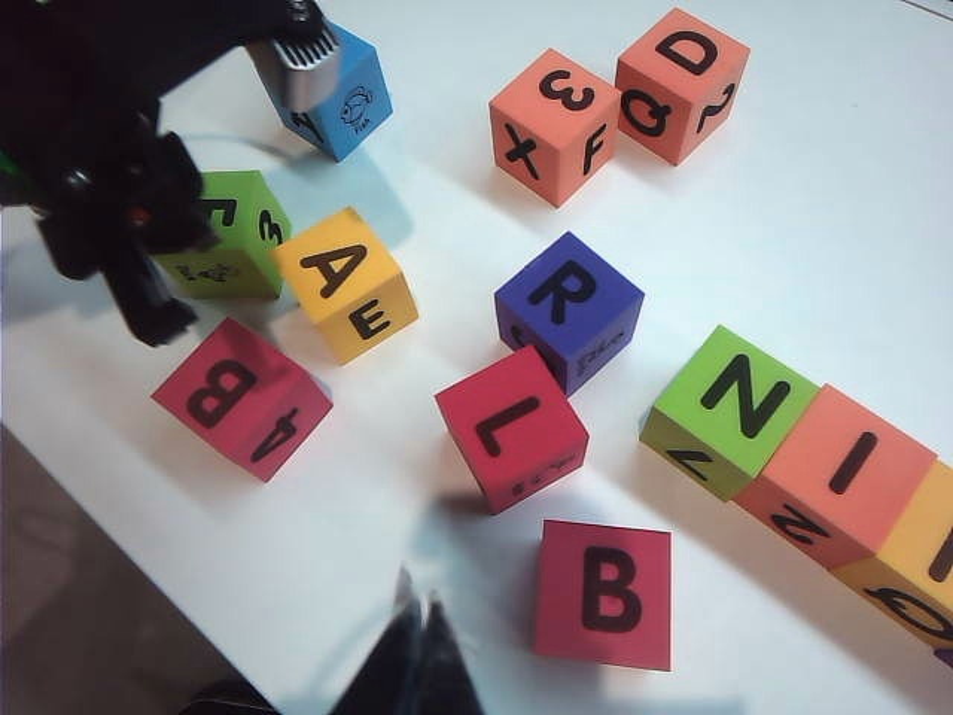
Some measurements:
Along the viewing direction, how far away is the blue block at 571,306, in centimeters?

about 31.4 cm

Before I pick it up, is the red block at 243,395 wider than 12 cm? Write 1 for yes and 0 for no.

0

When you look at this picture and think about how far things are from the camera, which would you say is nearer, the orange block at 679,73 or the green block at 719,420?

the green block

I'd like the distance from the camera to the red block at 243,395. Answer in centimeters.

about 30.9 cm

